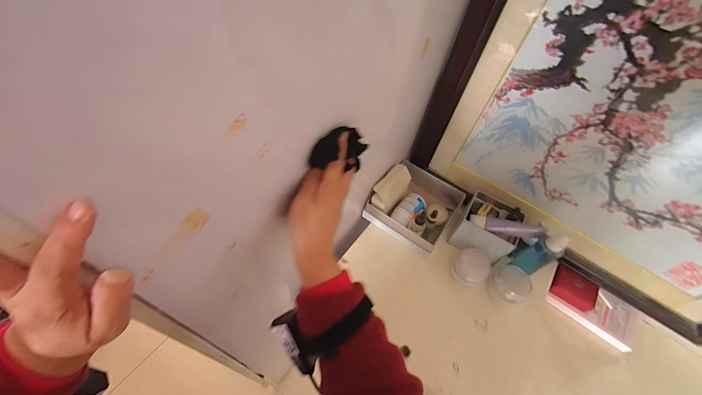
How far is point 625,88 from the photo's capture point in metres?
0.426

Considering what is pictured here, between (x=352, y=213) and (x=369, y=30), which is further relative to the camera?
(x=352, y=213)

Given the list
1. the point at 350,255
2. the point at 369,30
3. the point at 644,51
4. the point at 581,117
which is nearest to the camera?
the point at 644,51

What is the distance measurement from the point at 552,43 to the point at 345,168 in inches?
14.24

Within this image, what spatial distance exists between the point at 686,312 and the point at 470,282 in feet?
1.285

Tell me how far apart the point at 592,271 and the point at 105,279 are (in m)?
0.800

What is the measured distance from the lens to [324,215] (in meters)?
0.330

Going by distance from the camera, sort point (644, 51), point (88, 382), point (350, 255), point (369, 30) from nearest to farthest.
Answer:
point (88, 382) < point (644, 51) < point (369, 30) < point (350, 255)

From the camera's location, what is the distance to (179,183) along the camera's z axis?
27.07 inches

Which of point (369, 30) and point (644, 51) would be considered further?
point (369, 30)

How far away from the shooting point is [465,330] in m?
0.566

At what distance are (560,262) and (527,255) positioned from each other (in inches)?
6.03

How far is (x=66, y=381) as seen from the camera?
0.744 ft

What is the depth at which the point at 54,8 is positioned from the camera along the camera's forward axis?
1.604ft

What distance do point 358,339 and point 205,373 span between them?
1.218m

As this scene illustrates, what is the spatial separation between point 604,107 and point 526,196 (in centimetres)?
21.7

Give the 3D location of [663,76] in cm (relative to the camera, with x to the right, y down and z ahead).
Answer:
(40.5, -15.7, 39.6)

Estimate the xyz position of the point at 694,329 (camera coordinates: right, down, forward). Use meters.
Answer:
(0.638, 0.244, 0.565)

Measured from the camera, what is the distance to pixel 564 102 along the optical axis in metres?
0.481

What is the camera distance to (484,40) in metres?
0.491

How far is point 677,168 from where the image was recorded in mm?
444

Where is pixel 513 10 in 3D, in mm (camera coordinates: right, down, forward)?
(238, -274, 445)

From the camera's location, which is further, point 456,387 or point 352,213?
point 352,213
